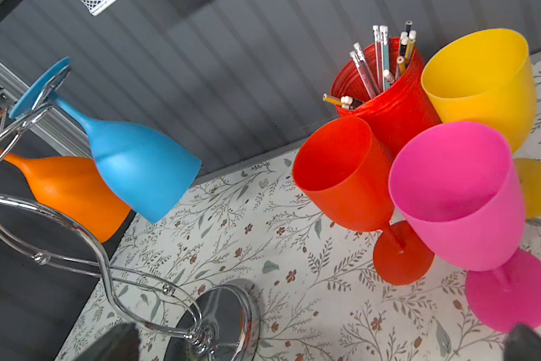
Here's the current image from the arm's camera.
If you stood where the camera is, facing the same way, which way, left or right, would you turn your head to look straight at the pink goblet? right
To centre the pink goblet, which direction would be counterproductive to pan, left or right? left
